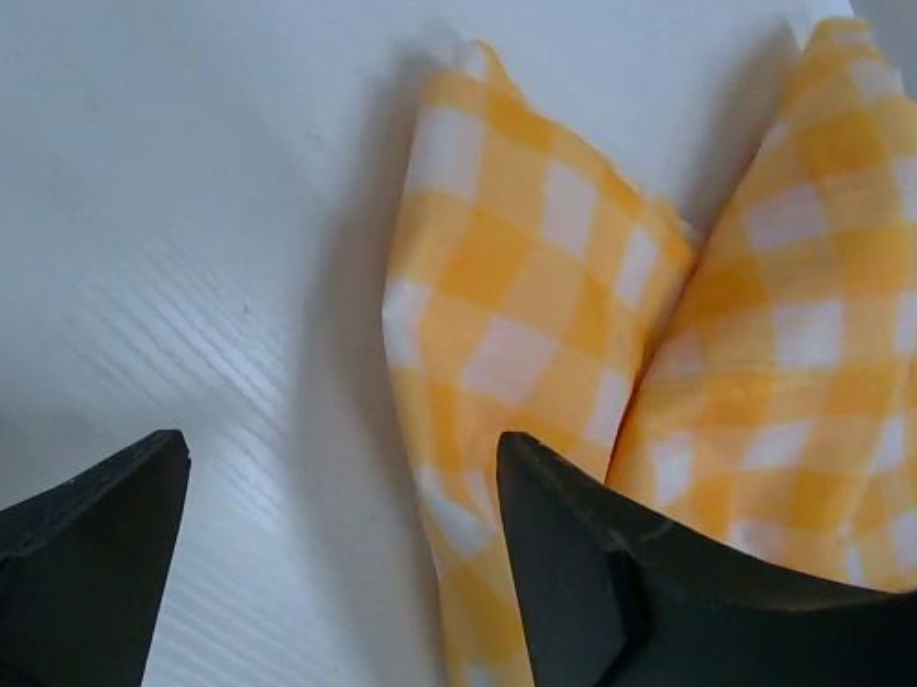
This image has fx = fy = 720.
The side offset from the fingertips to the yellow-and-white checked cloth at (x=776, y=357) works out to 0.152 meters to the right.
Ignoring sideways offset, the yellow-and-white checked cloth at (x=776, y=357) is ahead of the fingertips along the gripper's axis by 0.086 meters.
